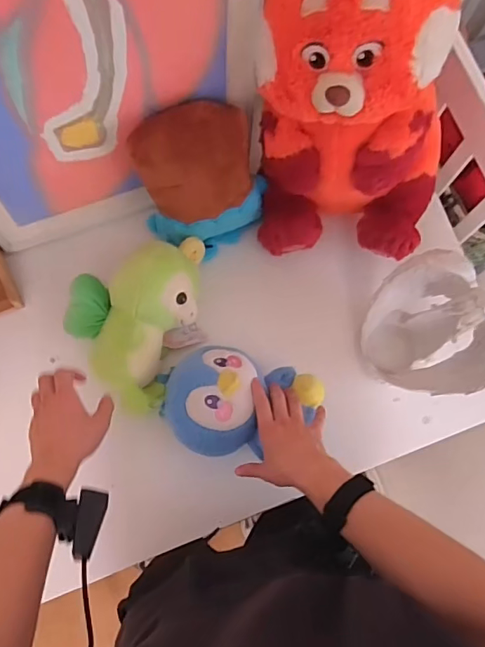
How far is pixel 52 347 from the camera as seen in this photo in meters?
0.79

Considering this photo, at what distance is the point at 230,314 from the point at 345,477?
38.5 centimetres

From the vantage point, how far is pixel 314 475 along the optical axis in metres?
0.53

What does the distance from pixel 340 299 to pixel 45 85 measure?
1.650 ft

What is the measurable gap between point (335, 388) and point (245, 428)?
0.25 m

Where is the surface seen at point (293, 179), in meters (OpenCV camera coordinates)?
(0.066, -0.183, 0.692)

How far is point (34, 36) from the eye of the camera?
0.50 m

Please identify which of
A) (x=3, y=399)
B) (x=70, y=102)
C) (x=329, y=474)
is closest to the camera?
(x=329, y=474)

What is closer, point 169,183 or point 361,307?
point 169,183

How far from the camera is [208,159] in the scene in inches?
25.92

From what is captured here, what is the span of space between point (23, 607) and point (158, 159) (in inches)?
20.42

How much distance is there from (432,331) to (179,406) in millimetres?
393

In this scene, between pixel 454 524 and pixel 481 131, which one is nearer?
pixel 481 131

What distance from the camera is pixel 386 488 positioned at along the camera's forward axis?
1051 mm

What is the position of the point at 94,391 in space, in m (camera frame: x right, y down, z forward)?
(-0.192, 0.092, 0.612)

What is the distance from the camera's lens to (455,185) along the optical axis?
0.87 metres

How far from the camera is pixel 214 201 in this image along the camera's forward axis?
697 millimetres

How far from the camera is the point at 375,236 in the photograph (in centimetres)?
73.7

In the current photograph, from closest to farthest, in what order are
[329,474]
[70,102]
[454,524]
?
[329,474] → [70,102] → [454,524]

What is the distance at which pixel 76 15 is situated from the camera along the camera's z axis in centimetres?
50.9

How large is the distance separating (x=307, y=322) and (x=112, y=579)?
532mm

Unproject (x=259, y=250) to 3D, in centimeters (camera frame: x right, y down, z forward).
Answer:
(2.4, -10.9, 81.1)

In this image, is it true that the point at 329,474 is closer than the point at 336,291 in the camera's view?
Yes
